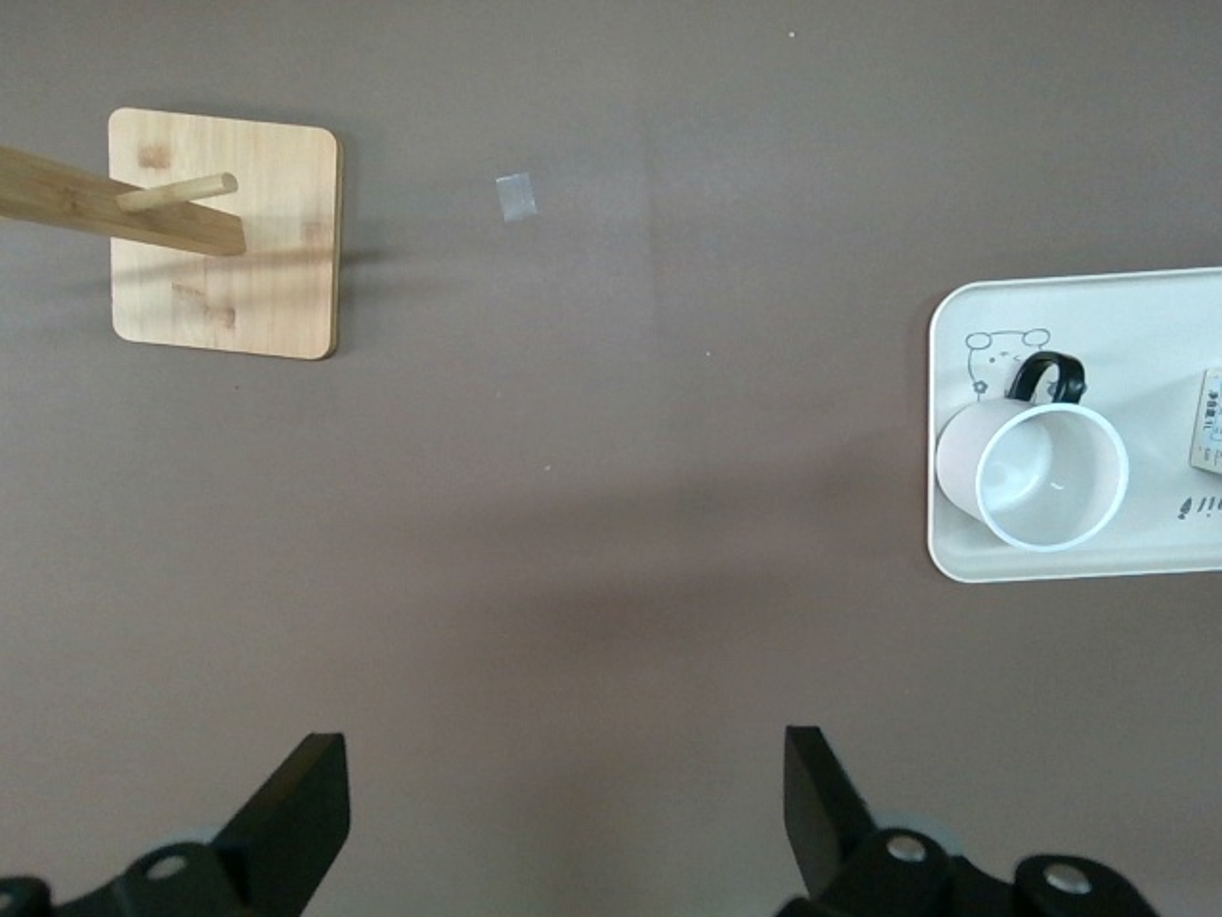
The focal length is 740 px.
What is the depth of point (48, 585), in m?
0.58
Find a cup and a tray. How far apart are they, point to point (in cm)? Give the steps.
Cup: at (1037, 472), depth ≈ 54.3 cm
Tray: at (1142, 333), depth ≈ 52.2 cm
Difference in the image plane ≈ 11.8 cm
Depth difference = 54.3 - 52.2 = 2.1 cm
Total distance = sqrt(difference in the image plane^2 + depth difference^2) = sqrt(11.8^2 + 2.1^2) = 12.0 cm
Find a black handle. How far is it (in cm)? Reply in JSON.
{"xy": [1072, 377], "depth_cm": 45.8}
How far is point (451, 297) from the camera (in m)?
0.53
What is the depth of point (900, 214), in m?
0.51
